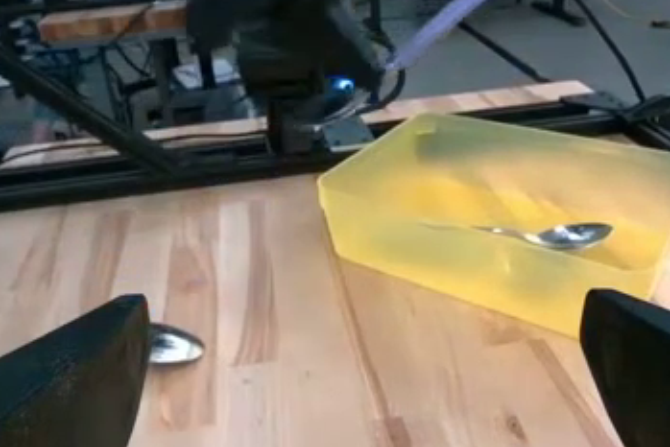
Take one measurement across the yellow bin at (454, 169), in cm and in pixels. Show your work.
Physical size ≈ 27.5 cm
Edge pixels: (320, 185), (667, 252)
Size in the image = √((667 − 320)² + (252 − 185)²) = 353 px
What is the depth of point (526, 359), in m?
0.404
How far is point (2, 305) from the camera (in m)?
0.500
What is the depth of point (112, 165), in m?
0.680
